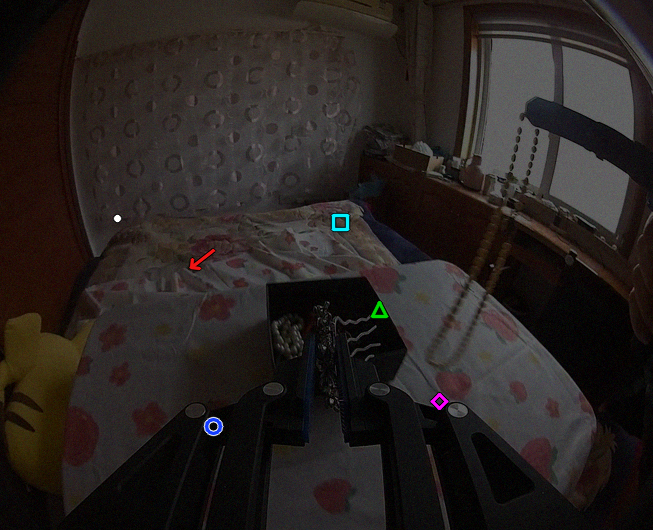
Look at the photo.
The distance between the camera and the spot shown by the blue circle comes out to 6.1 cm.
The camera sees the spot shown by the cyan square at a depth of 126.8 cm.
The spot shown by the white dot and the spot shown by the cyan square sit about 174.8 cm from each other.
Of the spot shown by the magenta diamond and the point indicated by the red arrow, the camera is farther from the point indicated by the red arrow.
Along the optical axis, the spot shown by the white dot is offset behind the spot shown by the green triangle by 120.0 cm.
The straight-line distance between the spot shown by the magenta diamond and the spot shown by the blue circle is 25.1 cm.
